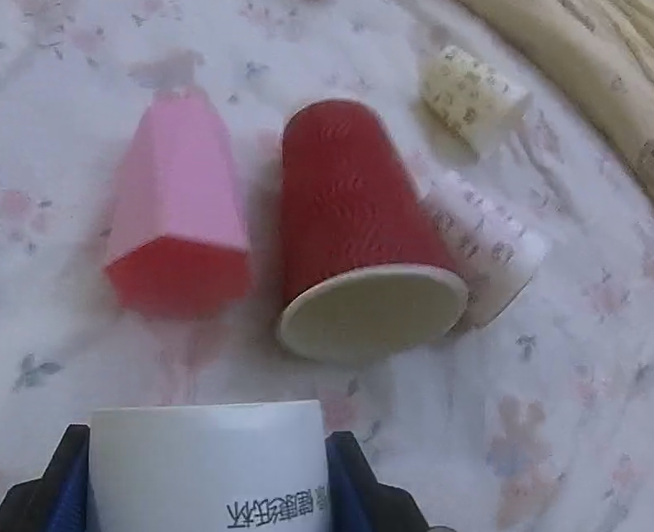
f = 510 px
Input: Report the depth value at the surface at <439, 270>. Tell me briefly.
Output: Approximately 20.5 cm.
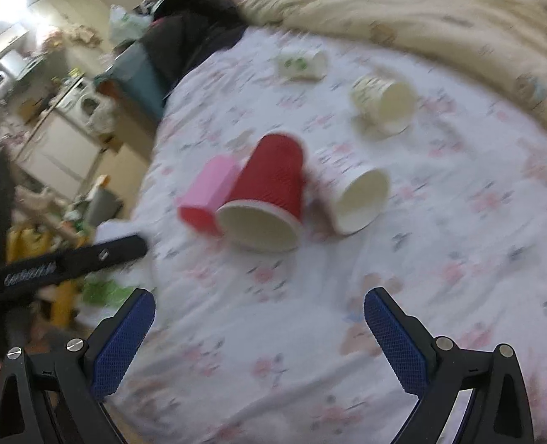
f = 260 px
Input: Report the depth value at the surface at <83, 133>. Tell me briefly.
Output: Approximately 199.9 cm.
